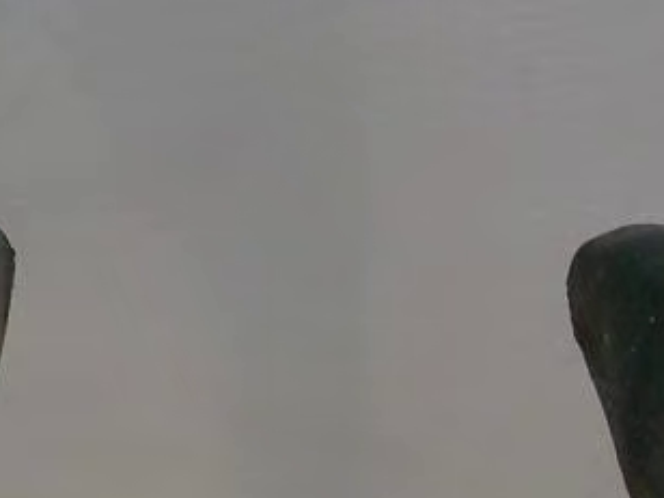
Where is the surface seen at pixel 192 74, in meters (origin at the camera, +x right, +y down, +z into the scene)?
(-0.048, -0.061, 0.294)

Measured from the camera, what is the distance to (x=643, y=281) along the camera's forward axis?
0.297ft

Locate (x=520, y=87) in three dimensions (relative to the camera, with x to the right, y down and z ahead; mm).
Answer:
(60, -53, 285)

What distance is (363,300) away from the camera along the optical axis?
1.203 ft

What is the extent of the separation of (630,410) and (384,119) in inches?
8.48

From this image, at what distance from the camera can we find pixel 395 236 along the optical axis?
1.104ft

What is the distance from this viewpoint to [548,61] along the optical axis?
27.8cm

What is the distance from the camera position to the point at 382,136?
0.305 meters

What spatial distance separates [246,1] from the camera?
27.2cm

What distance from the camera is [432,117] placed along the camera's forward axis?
0.297 metres

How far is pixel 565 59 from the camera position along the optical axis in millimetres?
277

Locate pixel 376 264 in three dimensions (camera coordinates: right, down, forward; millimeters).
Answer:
(17, 6, 350)

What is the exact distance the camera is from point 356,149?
310 millimetres

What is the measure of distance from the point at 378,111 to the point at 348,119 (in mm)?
11
